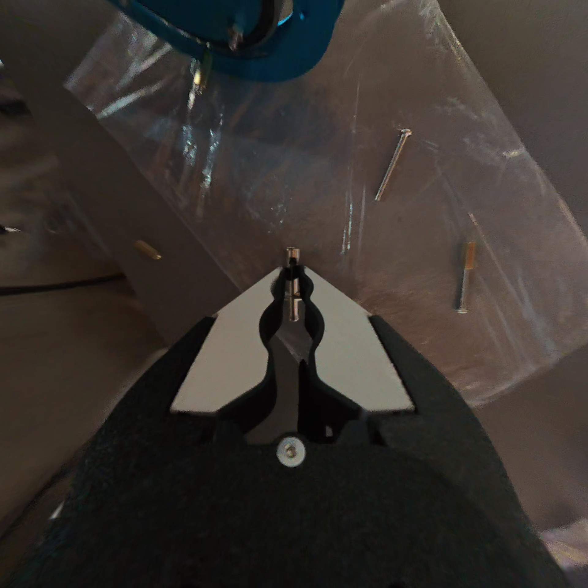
Relative to the camera, pixel (x=544, y=284) sits at a depth of 14.4 cm.
Taking pixel (x=547, y=233) as the reference, pixel (x=586, y=514) is farther away by 3.5 cm.
The estimated depth of pixel (x=345, y=268) from the camera is 15.5 cm.
